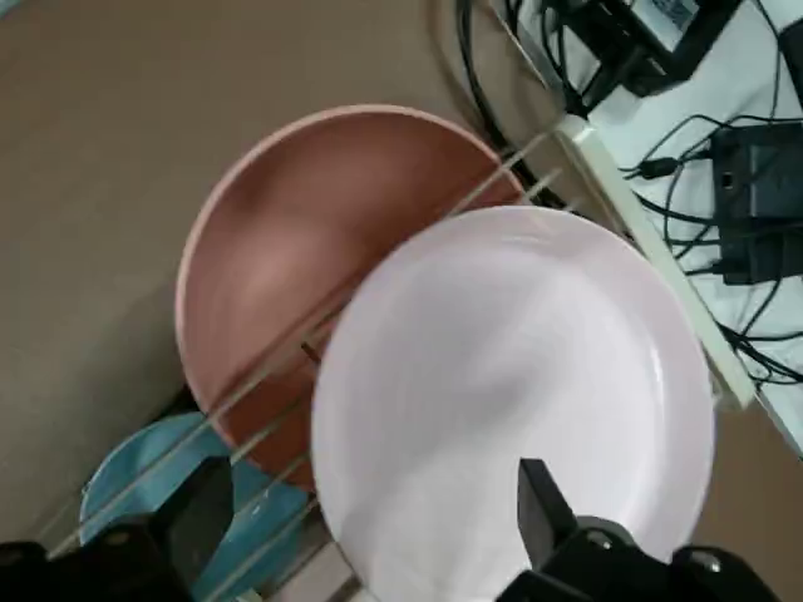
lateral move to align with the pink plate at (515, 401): 6 cm to the right
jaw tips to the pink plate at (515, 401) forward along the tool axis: 6 cm
